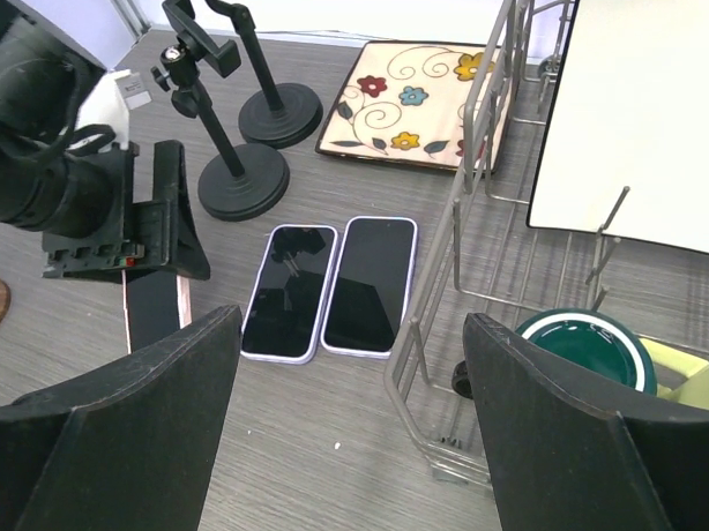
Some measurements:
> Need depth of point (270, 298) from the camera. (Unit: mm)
Point (270, 298) sits about 450mm away.
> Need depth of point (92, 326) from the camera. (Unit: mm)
Point (92, 326) sits about 482mm away.
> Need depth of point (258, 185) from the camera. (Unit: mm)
Point (258, 185) sits about 524mm away.
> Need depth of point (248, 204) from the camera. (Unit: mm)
Point (248, 204) sits about 512mm away.
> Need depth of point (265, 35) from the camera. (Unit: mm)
Point (265, 35) sits about 716mm away.
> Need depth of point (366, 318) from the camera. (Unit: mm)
Point (366, 318) sits about 420mm away.
